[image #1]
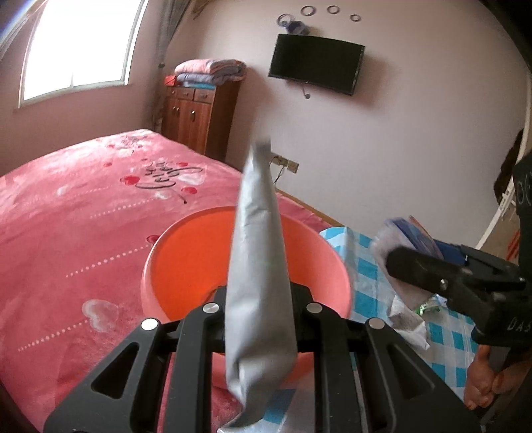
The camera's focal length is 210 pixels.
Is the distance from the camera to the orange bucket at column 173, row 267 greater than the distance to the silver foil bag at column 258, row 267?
yes
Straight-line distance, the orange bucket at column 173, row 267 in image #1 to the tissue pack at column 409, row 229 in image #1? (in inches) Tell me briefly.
Roughly 8.8 inches.
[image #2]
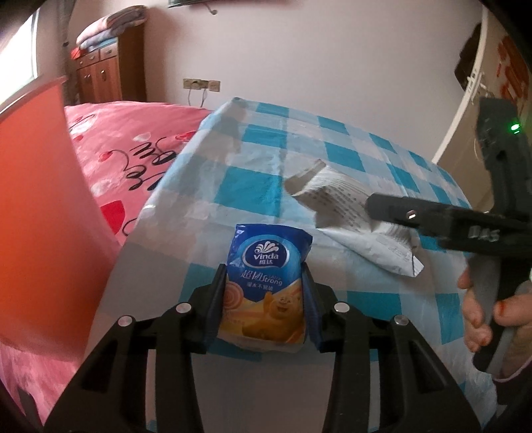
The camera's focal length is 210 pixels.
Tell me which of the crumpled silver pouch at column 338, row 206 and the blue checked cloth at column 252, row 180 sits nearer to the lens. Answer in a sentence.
The crumpled silver pouch is the nearer one.
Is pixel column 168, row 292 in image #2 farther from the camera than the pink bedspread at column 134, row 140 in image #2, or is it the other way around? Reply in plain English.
The pink bedspread at column 134, row 140 in image #2, by depth.
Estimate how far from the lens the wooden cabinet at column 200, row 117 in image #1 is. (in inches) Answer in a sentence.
The wooden cabinet at column 200, row 117 in image #1 sits about 66.4 inches away.
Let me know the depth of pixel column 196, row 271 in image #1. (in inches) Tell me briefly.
Somewhere near 10.2 inches.
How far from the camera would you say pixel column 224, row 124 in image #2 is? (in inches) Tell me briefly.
Depth: 9.9 inches.
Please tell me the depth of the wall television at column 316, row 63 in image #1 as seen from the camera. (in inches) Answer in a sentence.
I'd estimate 45.0 inches.
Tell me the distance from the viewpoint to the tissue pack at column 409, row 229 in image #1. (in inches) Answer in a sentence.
The tissue pack at column 409, row 229 in image #1 sits about 3.8 inches away.
